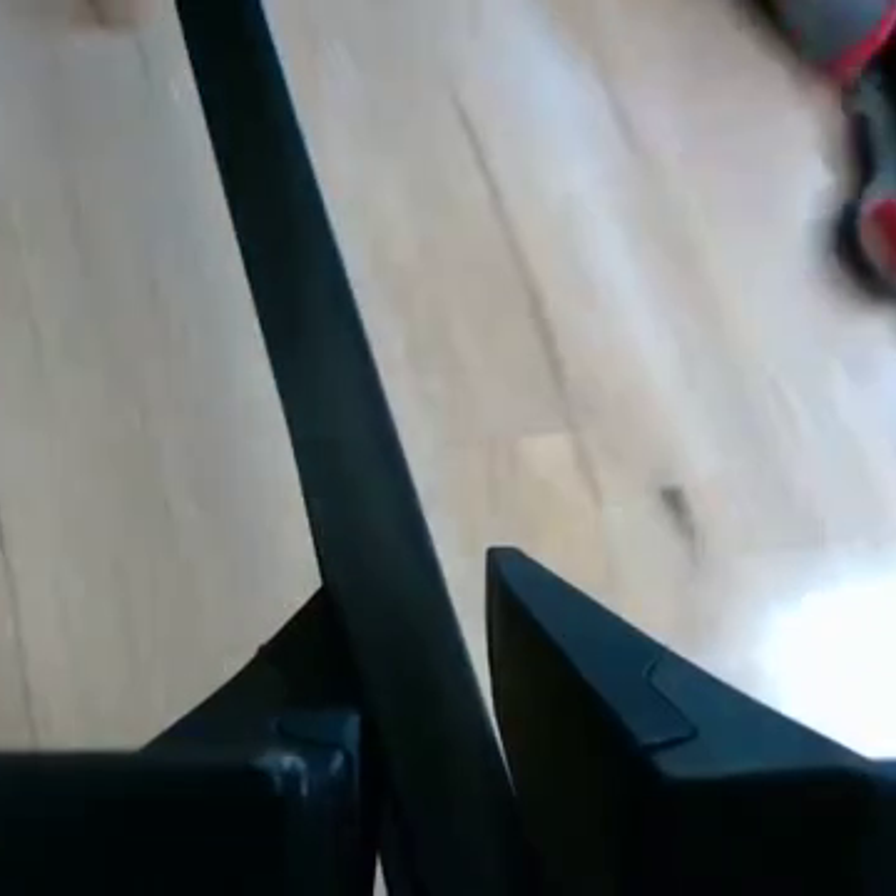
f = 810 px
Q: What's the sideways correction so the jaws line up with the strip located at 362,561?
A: Left: 1.0 cm.
